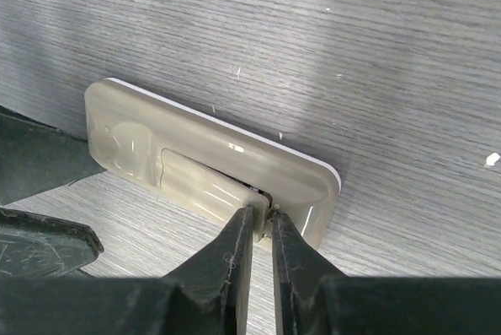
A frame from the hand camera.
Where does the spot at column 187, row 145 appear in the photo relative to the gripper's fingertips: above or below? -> The spot at column 187, row 145 appears above the gripper's fingertips in the photo.
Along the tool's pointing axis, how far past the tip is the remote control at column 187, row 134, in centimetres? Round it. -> Something like 3 cm.
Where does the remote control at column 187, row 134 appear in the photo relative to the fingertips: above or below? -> In the photo, the remote control at column 187, row 134 is above the fingertips.
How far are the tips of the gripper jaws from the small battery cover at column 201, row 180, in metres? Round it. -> Approximately 0.03 m.
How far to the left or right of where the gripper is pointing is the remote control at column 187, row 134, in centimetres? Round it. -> 3 cm to the left, approximately.
